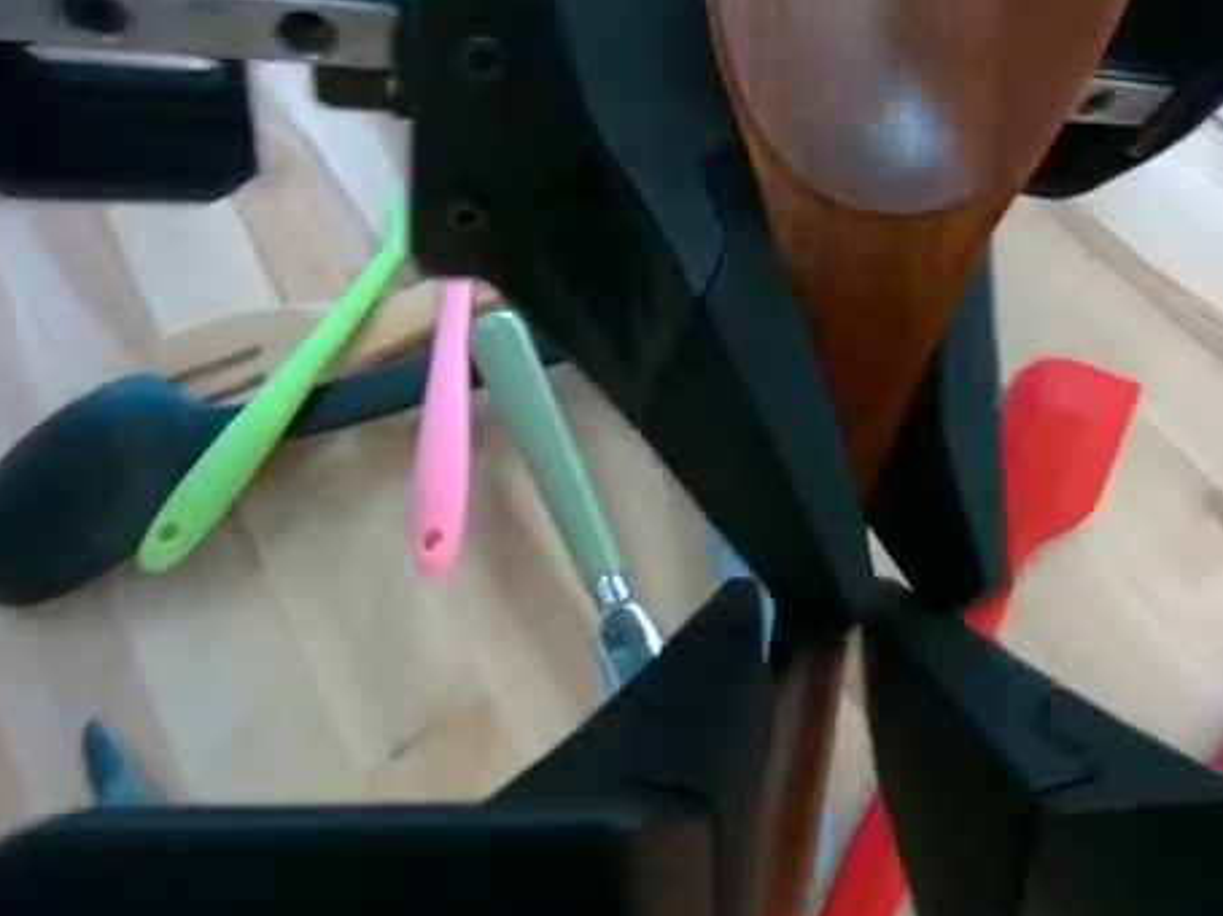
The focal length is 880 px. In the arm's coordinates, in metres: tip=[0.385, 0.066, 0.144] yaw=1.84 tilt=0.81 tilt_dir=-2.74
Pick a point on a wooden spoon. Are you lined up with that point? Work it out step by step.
Wooden spoon: at (906, 92)
Spot straight below the gripper: (828, 624)
Error right in the picture ≈ 0.012 m
Error up in the picture ≈ 0.035 m
Picture right, in the arm's axes = (cos(yaw), sin(yaw)) = (cos(1.84), sin(1.84)) = (-0.266, 0.964)
Picture up, in the arm's axes = (-sin(yaw), cos(yaw)) = (-0.964, -0.266)
Move = error right × picture right + error up × picture up = 0.012 × (-0.266, 0.964) + 0.035 × (-0.964, -0.266) = (-0.037, 0.002) m
Goal = tip + move = (0.385, 0.066) + (-0.037, 0.002) = (0.348, 0.068) m
Length of the move = √((-0.037)² + 0.002²) = 0.037 m
Lined up (within 0.02 m)? 0.037 ≥ 0.02, so no
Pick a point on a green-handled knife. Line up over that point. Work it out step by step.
Green-handled knife: at (214, 483)
Spot straight below the gripper: (828, 624)
Error right in the picture ≈ -0.183 m
Error up in the picture ≈ 0.077 m
Picture right, in the arm's axes = (cos(yaw), sin(yaw)) = (cos(1.84), sin(1.84)) = (-0.266, 0.964)
Picture up, in the arm's axes = (-sin(yaw), cos(yaw)) = (-0.964, -0.266)
Move = error right × picture right + error up × picture up = -0.183 × (-0.266, 0.964) + 0.077 × (-0.964, -0.266) = (-0.026, -0.197) m
Goal = tip + move = (0.385, 0.066) + (-0.026, -0.197) = (0.359, -0.131) m
Length of the move = √((-0.026)² + (-0.197)²) = 0.199 m
Lined up to begin with (within 0.02 m)? 0.199 ≥ 0.02, so no
